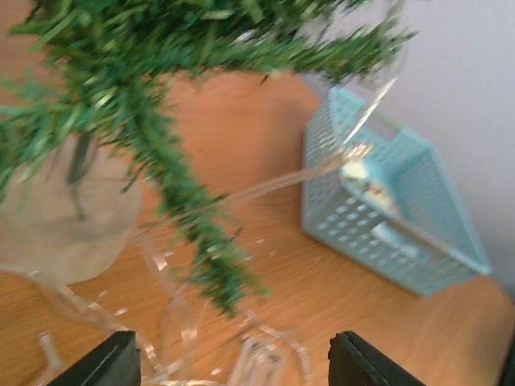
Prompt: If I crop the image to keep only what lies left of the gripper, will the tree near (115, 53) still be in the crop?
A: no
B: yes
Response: B

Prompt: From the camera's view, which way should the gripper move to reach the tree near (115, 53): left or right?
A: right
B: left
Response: B

